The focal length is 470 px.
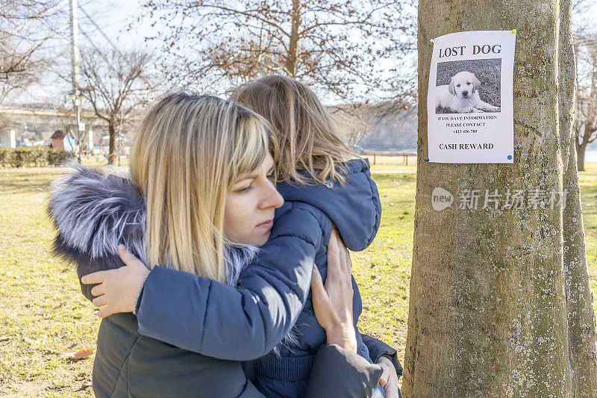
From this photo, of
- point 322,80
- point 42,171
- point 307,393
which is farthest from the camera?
point 42,171

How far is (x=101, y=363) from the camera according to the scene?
5.13ft

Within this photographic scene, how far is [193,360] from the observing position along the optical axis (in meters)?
1.42

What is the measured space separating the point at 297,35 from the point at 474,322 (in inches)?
402

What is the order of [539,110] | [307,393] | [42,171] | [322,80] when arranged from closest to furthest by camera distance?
[307,393] < [539,110] < [322,80] < [42,171]

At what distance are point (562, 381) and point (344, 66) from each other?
1043 cm

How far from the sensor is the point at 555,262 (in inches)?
79.5

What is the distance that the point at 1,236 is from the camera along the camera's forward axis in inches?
324

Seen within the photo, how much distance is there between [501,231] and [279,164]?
0.98m

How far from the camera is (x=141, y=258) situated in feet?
4.95

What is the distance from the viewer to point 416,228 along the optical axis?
2.32 metres

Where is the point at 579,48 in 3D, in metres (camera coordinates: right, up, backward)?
(13.70, 7.31, -23.16)

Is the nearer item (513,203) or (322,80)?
(513,203)

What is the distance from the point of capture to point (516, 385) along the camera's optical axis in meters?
2.04

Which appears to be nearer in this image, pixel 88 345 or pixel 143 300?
pixel 143 300

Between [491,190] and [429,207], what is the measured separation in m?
0.31

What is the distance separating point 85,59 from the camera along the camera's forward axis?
28078 mm

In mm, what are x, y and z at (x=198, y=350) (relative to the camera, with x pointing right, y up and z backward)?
(-281, -427, -1339)

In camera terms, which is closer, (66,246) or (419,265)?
(66,246)

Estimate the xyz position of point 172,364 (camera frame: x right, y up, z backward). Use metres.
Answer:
(-0.38, -0.49, -1.41)

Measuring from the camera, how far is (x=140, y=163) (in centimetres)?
164

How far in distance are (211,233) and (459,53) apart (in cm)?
130

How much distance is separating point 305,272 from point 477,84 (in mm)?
1096
